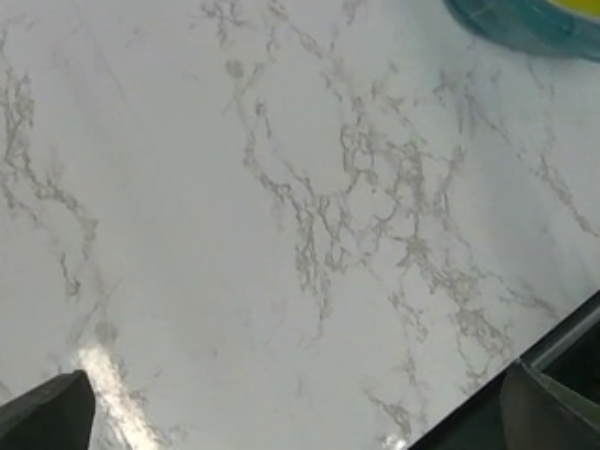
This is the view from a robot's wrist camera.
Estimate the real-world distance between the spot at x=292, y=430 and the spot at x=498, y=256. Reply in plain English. Between the spot at x=292, y=430 and the spot at x=498, y=256, the distance is 22.7 centimeters.
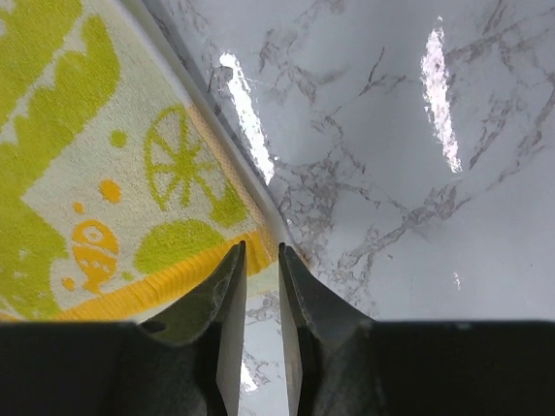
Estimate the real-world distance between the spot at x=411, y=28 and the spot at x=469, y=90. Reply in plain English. Between the spot at x=411, y=28 and the spot at x=469, y=90, the distance is 2.8 centimeters.
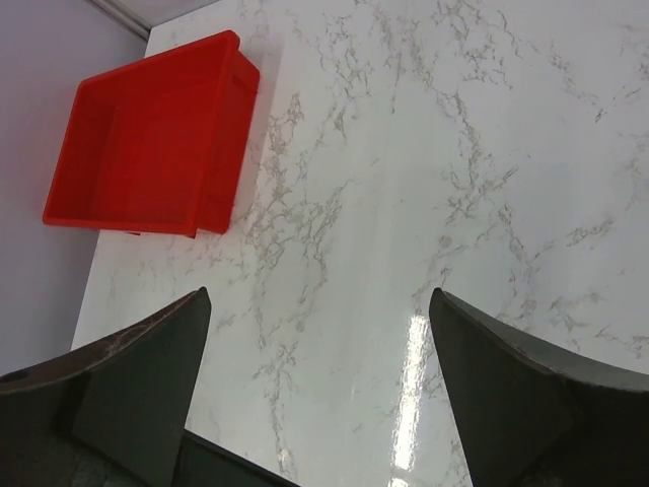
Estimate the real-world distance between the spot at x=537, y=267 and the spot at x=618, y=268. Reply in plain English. Between the spot at x=537, y=267 and the spot at x=618, y=268, the distance is 5.8 centimeters.
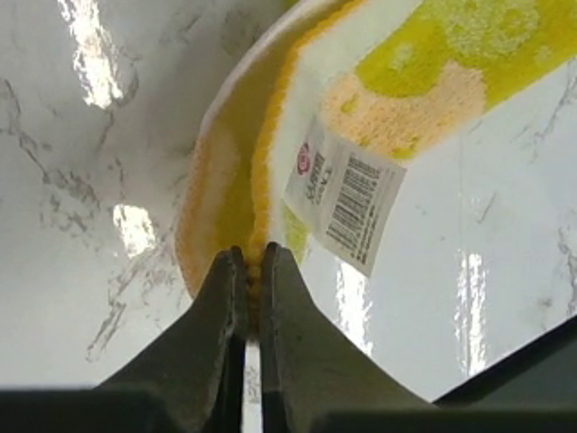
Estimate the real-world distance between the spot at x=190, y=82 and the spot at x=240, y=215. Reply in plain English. Between the spot at x=190, y=82 and the spot at x=240, y=215, the distance is 4.2 centimeters.
